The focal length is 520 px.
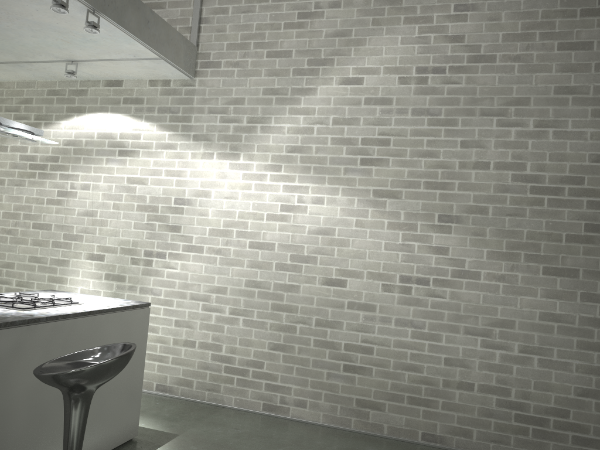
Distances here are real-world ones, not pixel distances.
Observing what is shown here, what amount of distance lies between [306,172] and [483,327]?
195 cm

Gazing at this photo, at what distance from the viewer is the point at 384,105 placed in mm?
4418

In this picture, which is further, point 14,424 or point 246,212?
point 246,212

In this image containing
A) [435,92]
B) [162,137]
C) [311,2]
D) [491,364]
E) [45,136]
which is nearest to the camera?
[491,364]

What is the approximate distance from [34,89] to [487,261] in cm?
483

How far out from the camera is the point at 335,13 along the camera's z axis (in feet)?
15.1

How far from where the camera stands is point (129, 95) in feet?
16.9

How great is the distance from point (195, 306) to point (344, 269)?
4.73 feet

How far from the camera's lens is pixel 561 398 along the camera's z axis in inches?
153

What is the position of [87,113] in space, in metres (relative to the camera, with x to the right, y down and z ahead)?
(-2.17, -1.14, 5.30)

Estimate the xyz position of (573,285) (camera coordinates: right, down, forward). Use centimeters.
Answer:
(206, 45, 391)

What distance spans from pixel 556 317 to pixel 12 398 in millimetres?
3645

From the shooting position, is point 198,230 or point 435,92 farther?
point 198,230

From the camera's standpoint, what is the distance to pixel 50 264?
5.30m

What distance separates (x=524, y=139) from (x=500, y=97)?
387 mm

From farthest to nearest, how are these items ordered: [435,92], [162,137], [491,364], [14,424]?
[162,137], [435,92], [491,364], [14,424]

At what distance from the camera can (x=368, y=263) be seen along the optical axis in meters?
4.36

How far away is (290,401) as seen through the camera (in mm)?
4476

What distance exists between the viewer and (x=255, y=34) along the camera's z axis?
4814 mm

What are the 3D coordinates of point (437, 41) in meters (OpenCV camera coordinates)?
(1.14, -1.52, 4.33)

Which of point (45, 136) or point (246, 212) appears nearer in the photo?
point (246, 212)

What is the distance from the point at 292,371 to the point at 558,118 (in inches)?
117

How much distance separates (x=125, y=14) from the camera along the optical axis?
12.8 feet
